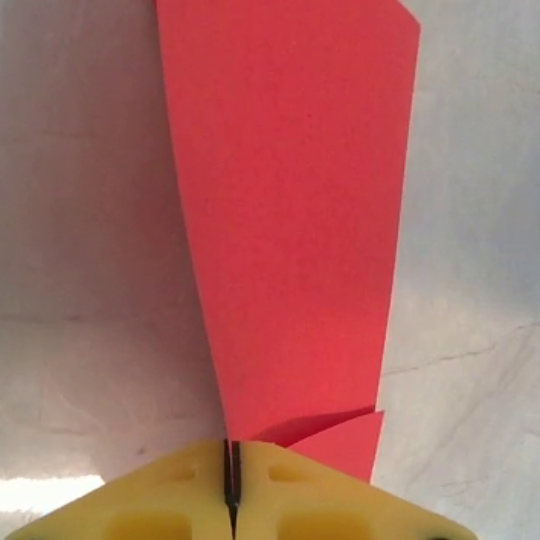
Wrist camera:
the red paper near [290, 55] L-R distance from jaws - 1.3 cm to the right
